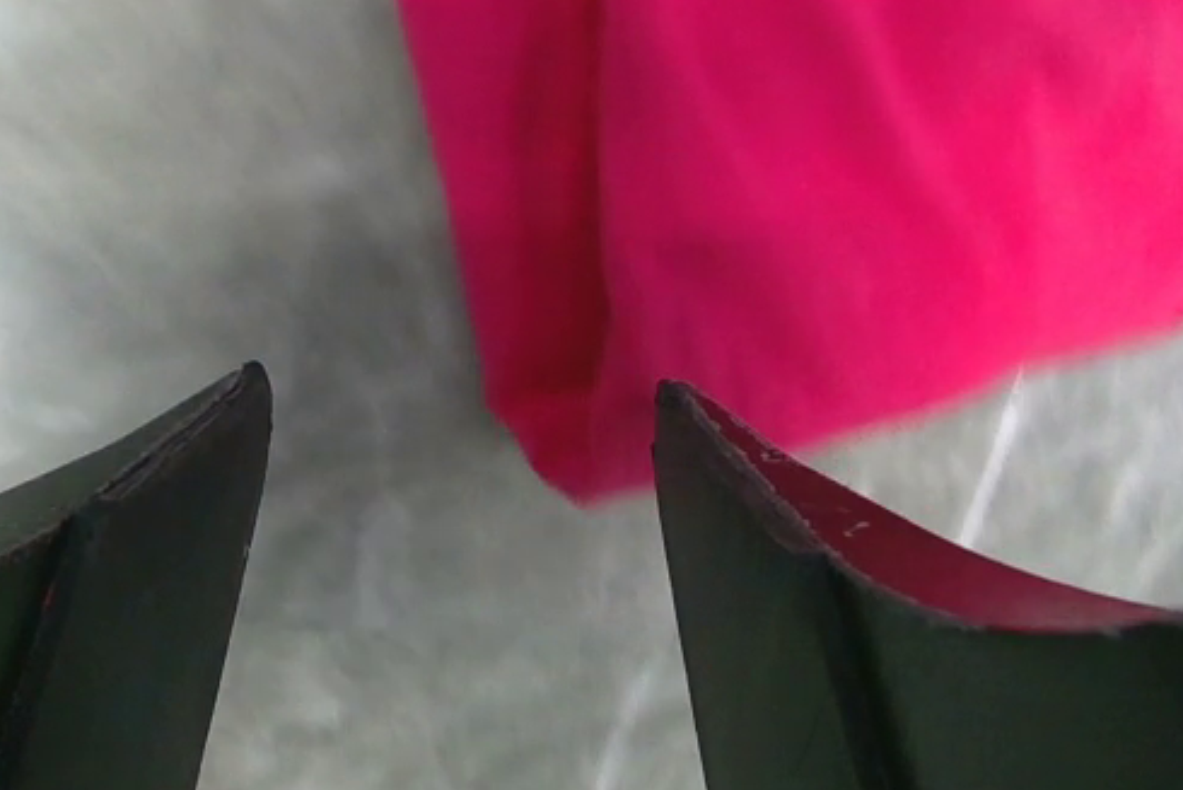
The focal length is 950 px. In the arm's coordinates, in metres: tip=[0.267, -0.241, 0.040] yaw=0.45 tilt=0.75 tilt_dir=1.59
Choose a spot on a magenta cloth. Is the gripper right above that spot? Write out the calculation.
Magenta cloth: at (841, 22)
Going straight down, the gripper lands at: (411, 350)
Offset right in the image ≈ 0.072 m
Offset up in the image ≈ 0.060 m
Image right, in the arm's axes = (cos(yaw), sin(yaw)) = (cos(0.45), sin(0.45)) = (0.900, 0.435)
Image up, in the arm's axes = (-sin(yaw), cos(yaw)) = (-0.435, 0.900)
Move = offset right × image right + offset up × image up = 0.072 × (0.900, 0.435) + 0.060 × (-0.435, 0.900) = (0.039, 0.085) m
Target = tip + move = (0.267, -0.241) + (0.039, 0.085) = (0.306, -0.156) m
Length of the move = √(0.039² + 0.085²) = 0.094 m
Lined up (within 0.02 m)? 0.094 ≥ 0.02, so no
